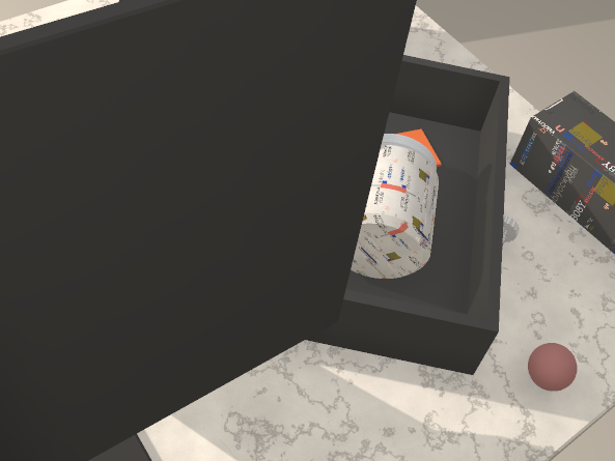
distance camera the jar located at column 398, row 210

62.9 cm

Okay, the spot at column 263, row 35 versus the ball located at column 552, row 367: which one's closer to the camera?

the spot at column 263, row 35

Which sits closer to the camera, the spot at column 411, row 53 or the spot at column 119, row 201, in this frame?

the spot at column 119, row 201

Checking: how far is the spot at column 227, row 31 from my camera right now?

28.6 cm

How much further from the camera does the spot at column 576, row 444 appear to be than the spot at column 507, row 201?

72.1 cm

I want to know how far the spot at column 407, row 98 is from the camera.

80.5 cm

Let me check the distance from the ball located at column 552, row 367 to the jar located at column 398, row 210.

17.8 cm

